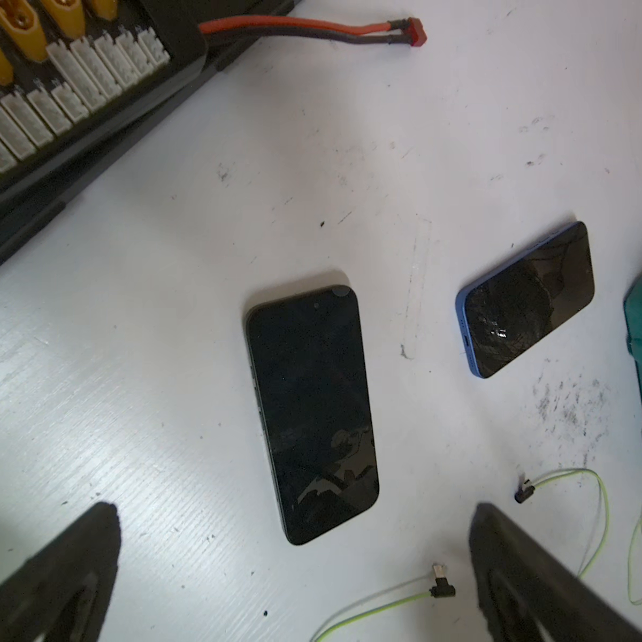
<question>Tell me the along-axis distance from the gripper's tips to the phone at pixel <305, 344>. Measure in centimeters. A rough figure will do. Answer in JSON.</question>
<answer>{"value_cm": 12}</answer>
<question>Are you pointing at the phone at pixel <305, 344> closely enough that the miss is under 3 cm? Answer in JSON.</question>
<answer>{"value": true}</answer>
